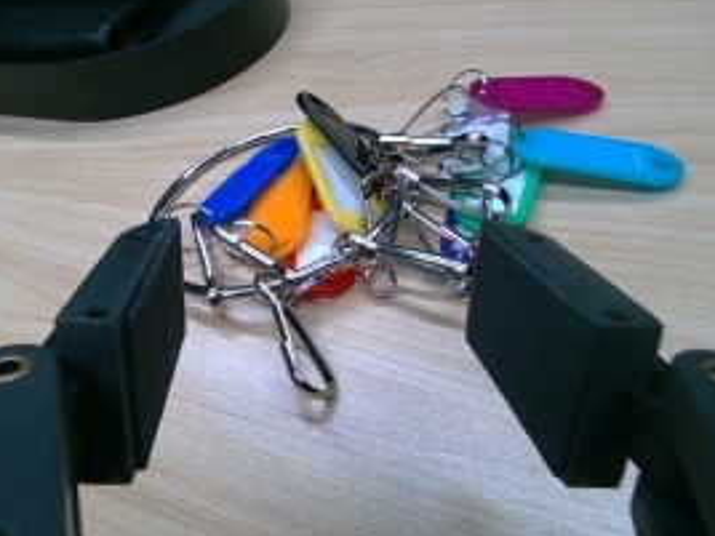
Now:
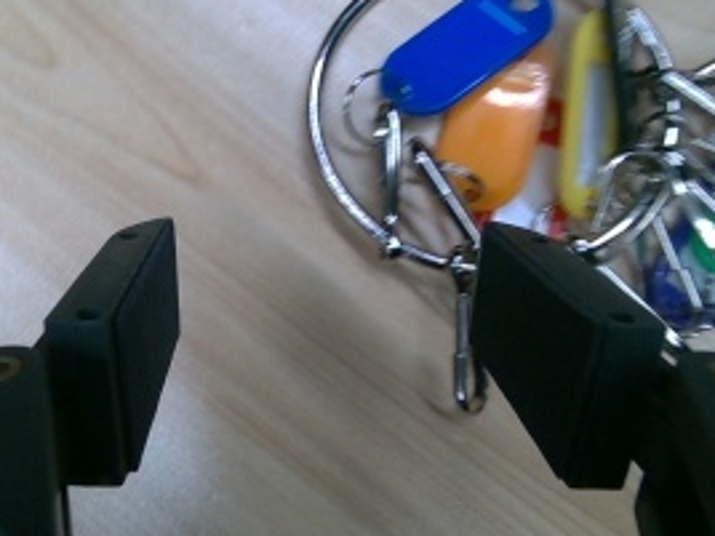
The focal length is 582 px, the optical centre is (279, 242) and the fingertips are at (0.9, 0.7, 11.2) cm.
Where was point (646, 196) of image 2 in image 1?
[395, 197]
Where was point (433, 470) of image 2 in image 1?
[313, 472]
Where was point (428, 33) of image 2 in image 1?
[223, 183]
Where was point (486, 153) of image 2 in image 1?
[274, 220]
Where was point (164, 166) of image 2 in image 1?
[45, 319]
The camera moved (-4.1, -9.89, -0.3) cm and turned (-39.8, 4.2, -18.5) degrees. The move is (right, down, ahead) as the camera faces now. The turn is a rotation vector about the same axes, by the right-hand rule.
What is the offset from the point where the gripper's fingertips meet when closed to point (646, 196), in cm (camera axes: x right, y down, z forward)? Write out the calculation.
Same point in image 1: (395, 197)
Lens distortion: small
With the camera's turn undone = (395, 197) rotated by (39.8, -4.2, 18.5) degrees = (475, -253)
Parallax in y = -253 - 196 = -449 px
Pixels from centre = -253 - 242 = -495 px
Depth = (focal length · move down - pixels from centre · move ahead) / parallax = (582 · (-9.89) - (-495) · (-0.3)) / (-449) = (-5755.98 - 148.5) / (-449) = -5904.48 / (-449) = 13.2 cm
Right of the camera = (x - centre x) · depth / focal length = (646 - 279) · 13.2 / 582 = 8.3 cm
Down from the camera = (y - centre y) · depth / focal length = (196 - 242) · 13.2 / 582 = -1.0 cm
From the fingertips = (right, down, depth) - fingertips = (8.3, -1.0, 13.2) - (0.9, 0.7, 11.2) = (7.4, -1.7, 2.0) cm
Between the fingers? no
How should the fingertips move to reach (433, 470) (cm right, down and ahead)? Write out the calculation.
Same point in image 1: (313, 472)
Lens distortion: small
With the camera's turn undone = (313, 472) rotated by (39.8, -4.2, 18.5) degrees = (262, 49)
Parallax in y = 49 - 470 = -421 px
Pixels from centre = 49 - 242 = -193 px
Depth = (focal length · move down - pixels from centre · move ahead) / parallax = (582 · (-9.89) - (-193) · (-0.3)) / (-421) = (-5755.98 - 57.9) / (-421) = -5813.88 / (-421) = 13.8 cm
Right of the camera = (x - centre x) · depth / focal length = (433 - 279) · 13.8 / 582 = 3.7 cm
Down from the camera = (y - centre y) · depth / focal length = (470 - 242) · 13.8 / 582 = 5.4 cm
From the fingertips = (right, down, depth) - fingertips = (3.7, 5.4, 13.8) - (0.9, 0.7, 11.2) = (2.8, 4.7, 2.6) cm
Between the fingers? no
